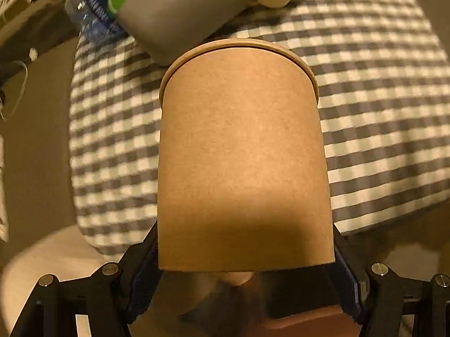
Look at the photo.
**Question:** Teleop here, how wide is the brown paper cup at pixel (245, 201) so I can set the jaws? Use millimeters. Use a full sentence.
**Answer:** The brown paper cup at pixel (245, 201) is approximately 66 mm in width.

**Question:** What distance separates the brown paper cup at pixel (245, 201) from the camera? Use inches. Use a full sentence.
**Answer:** The depth of the brown paper cup at pixel (245, 201) is 2.8 in.

